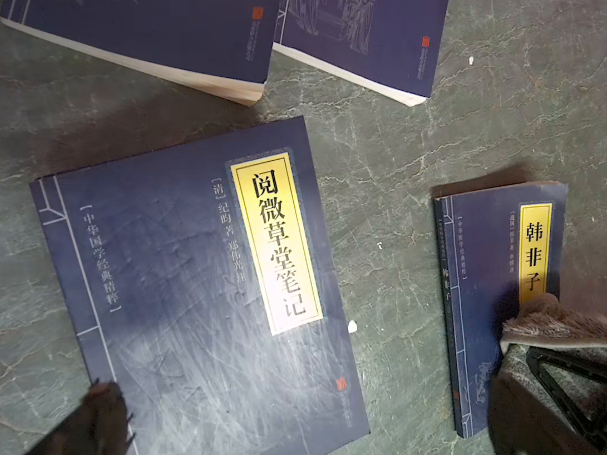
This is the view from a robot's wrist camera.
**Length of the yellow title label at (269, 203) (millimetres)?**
about 89 mm

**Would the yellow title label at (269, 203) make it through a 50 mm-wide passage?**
yes

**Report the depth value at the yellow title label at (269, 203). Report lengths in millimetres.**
about 194 mm

